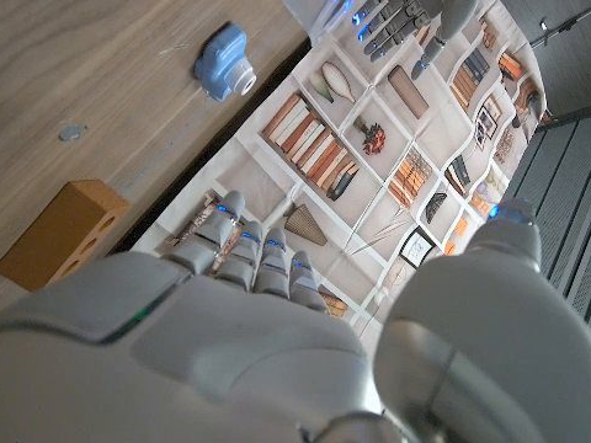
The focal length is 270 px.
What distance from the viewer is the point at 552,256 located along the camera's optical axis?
1323 mm

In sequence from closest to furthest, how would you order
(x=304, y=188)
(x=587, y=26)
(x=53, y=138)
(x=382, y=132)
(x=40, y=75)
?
1. (x=40, y=75)
2. (x=53, y=138)
3. (x=304, y=188)
4. (x=382, y=132)
5. (x=587, y=26)

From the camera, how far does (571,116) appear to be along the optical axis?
1745 millimetres

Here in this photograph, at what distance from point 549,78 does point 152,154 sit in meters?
2.45

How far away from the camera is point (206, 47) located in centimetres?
30.1

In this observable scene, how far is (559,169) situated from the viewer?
5.264ft

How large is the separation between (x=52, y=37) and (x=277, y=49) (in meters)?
0.50

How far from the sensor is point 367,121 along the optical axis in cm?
78.6

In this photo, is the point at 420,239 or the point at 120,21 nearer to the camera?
the point at 120,21

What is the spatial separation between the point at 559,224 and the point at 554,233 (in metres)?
0.06

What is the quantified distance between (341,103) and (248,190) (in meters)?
0.35

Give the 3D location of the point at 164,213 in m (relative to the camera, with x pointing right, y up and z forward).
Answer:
(-0.277, 0.015, 0.626)

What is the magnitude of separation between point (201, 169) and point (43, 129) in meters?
0.45

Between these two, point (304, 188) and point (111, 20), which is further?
point (304, 188)

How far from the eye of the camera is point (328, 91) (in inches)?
29.36

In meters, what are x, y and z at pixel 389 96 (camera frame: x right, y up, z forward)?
(0.291, 0.352, 0.813)

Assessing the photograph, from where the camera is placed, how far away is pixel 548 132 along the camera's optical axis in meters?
1.87

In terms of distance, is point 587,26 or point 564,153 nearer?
point 587,26

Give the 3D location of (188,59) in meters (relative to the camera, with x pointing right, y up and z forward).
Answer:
(-0.105, 0.151, 0.294)

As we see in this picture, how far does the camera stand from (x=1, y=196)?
21.4cm

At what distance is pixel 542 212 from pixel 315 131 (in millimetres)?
1667

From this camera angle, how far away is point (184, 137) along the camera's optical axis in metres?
0.47

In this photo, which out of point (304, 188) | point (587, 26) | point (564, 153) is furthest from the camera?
point (564, 153)
